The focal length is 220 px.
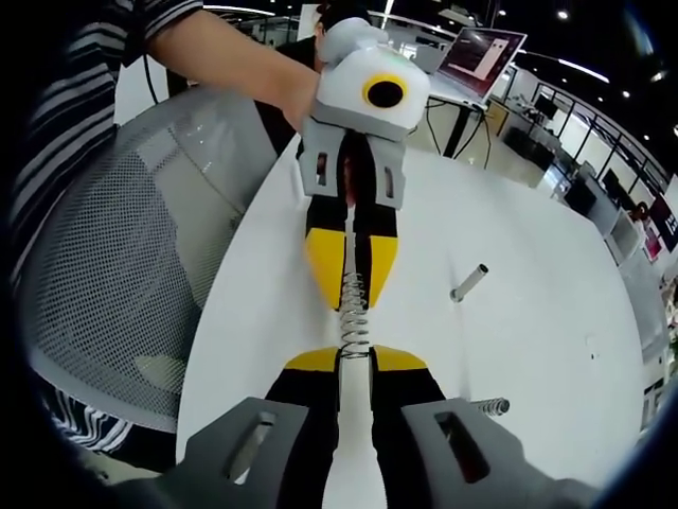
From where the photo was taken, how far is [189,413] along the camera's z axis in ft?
0.395

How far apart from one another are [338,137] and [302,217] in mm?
153

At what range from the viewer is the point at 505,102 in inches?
126.54

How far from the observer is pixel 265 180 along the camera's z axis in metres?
0.320

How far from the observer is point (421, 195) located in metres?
0.344

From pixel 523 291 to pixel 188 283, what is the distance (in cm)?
43.8

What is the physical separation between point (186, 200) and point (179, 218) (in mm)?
27

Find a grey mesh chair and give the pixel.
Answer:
(107,275)

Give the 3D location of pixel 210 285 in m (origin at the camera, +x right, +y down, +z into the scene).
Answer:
(-0.166, 0.041, 0.235)

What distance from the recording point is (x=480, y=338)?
0.200 m

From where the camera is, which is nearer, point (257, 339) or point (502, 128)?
point (257, 339)

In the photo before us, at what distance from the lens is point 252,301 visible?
0.202 m

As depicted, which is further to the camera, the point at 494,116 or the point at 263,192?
the point at 494,116

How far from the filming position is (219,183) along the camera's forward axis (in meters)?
0.271

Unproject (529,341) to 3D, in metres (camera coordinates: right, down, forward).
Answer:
(0.231, 0.115, 0.198)

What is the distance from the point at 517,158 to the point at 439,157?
4470 millimetres

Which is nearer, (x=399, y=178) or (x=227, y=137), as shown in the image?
(x=399, y=178)

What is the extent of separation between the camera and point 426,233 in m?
0.289
